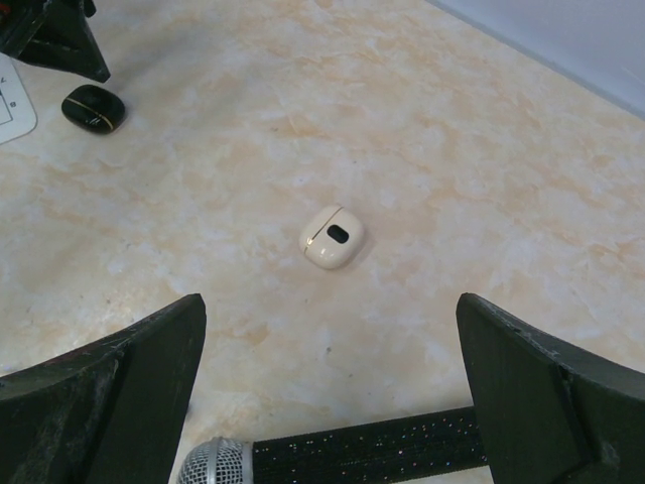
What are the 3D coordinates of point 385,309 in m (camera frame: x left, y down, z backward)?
(-0.052, 0.055, -0.358)

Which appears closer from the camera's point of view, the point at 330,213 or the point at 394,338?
the point at 394,338

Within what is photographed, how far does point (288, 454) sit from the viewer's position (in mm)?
278

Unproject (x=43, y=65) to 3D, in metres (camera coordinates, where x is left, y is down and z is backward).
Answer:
(0.231, -0.147, -0.370)

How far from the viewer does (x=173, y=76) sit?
0.463 m

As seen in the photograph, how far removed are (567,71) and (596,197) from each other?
0.182m

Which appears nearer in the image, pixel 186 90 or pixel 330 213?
pixel 330 213

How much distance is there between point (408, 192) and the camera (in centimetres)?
40.6

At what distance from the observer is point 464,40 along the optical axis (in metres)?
0.493

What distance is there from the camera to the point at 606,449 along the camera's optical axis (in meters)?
0.065

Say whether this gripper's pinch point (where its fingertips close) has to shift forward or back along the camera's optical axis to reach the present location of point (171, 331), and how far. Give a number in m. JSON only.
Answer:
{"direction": "back", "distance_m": 0.030}

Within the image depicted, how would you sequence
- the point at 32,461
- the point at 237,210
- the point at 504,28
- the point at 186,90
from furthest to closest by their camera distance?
the point at 504,28
the point at 186,90
the point at 237,210
the point at 32,461

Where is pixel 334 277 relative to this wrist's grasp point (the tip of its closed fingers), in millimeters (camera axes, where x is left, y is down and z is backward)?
(-7, 9, -220)

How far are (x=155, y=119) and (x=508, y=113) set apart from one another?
0.361 m

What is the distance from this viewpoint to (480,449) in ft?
0.922

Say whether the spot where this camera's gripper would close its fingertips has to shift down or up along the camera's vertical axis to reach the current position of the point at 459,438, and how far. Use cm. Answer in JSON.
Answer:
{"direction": "down", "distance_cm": 10.9}

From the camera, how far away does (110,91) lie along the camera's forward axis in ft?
1.488

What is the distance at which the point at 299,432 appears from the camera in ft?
1.044

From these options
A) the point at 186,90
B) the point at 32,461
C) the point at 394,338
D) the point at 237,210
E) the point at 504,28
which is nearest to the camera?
the point at 32,461

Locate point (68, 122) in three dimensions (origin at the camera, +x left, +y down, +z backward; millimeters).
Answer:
(249, -117, -436)

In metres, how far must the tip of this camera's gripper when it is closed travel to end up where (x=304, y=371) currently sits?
0.204

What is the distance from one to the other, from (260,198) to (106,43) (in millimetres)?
263

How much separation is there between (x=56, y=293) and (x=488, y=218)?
37.6cm

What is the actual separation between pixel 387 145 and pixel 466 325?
31.6cm

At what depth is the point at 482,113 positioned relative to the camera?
0.448 m

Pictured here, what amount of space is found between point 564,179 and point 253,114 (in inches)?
12.41

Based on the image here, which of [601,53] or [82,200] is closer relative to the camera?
[82,200]
